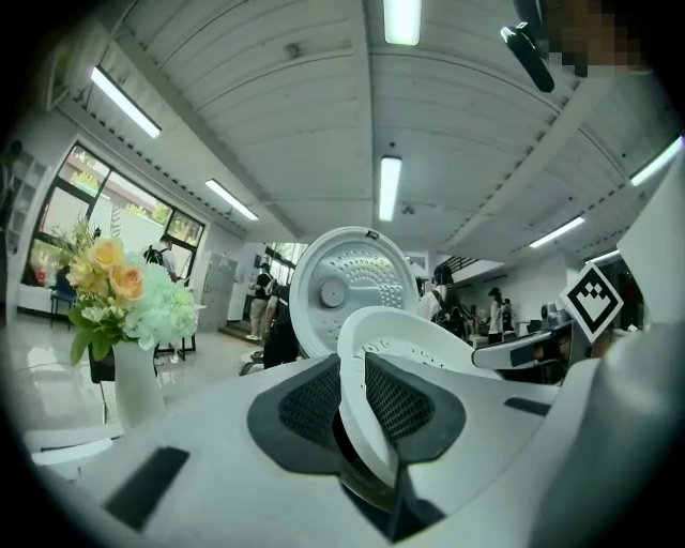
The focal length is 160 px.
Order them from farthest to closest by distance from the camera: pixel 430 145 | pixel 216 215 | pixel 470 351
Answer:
1. pixel 216 215
2. pixel 430 145
3. pixel 470 351

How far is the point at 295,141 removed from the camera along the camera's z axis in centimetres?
155.9

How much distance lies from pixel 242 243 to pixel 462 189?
5.30 metres

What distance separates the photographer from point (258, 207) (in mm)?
2771

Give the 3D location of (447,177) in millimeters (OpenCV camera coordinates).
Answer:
(1315, -1288, 1769)

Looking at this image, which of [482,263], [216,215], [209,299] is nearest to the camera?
[209,299]

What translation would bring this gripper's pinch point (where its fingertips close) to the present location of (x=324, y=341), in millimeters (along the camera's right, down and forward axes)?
(-45, 51, 125)

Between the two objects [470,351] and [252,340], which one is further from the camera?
[252,340]

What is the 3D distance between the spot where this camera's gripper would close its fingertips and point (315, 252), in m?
0.17

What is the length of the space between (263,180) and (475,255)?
188.26 inches

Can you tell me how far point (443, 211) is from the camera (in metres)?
2.51

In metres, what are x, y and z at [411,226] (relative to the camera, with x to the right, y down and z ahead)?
(1.299, -0.986, 3.172)

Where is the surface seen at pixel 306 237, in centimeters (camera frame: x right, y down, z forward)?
(-110.8, -96.2, 410.5)

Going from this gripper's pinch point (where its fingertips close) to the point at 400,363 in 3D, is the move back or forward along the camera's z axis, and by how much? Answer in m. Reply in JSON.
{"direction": "back", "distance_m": 0.019}

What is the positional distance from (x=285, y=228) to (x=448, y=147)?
11.256 ft

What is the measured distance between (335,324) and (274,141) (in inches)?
90.80

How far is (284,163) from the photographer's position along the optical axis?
6.225 ft

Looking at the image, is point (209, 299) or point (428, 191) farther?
point (209, 299)

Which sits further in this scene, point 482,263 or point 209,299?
point 482,263

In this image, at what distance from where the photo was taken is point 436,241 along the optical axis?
11.871 ft

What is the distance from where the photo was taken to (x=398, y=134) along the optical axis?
1.36 meters

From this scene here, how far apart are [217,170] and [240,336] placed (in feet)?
10.74

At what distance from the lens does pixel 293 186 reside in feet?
7.83

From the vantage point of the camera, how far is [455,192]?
6.554 feet

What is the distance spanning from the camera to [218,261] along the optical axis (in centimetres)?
314.0

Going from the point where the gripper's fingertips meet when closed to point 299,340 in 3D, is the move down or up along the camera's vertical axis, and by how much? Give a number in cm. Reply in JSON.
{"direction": "down", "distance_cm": 3.8}

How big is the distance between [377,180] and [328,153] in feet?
2.37
